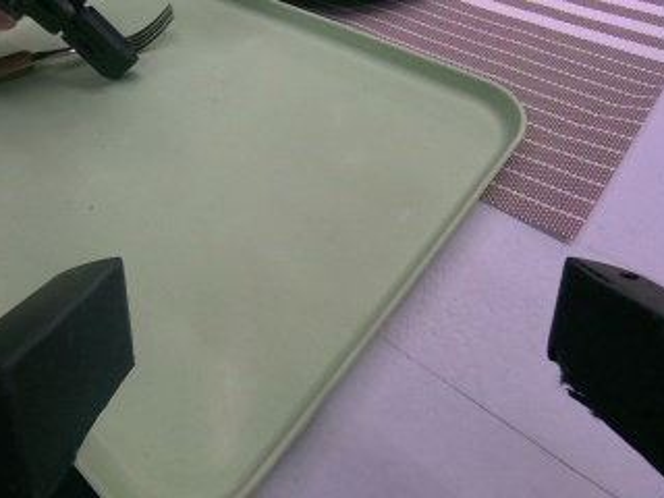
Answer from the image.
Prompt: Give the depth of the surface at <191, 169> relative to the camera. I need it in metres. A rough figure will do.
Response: That's 0.25 m.

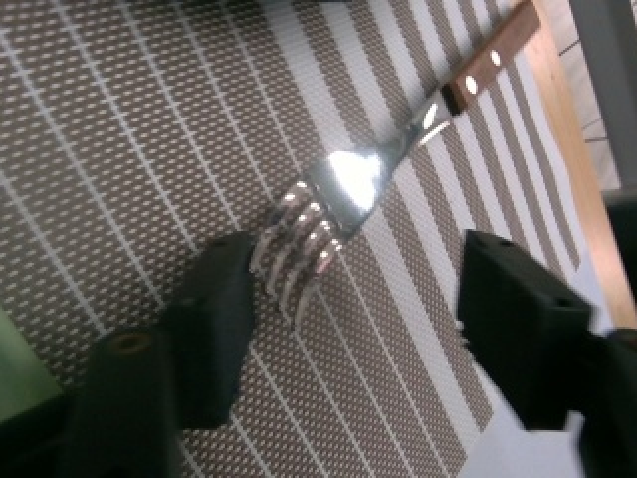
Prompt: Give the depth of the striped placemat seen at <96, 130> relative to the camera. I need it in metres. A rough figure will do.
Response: That's 0.09 m.

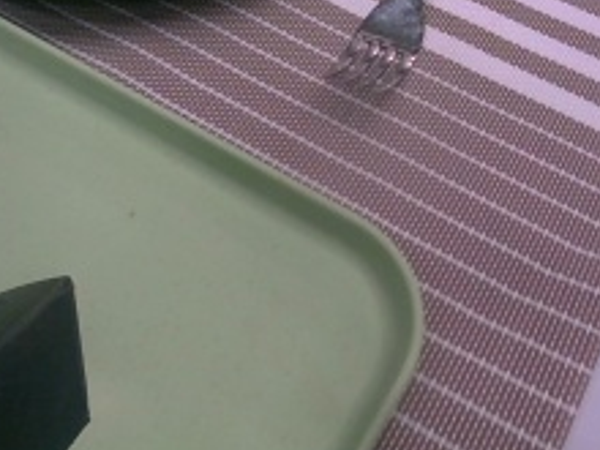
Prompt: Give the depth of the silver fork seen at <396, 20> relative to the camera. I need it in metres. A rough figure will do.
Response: That's 0.23 m.

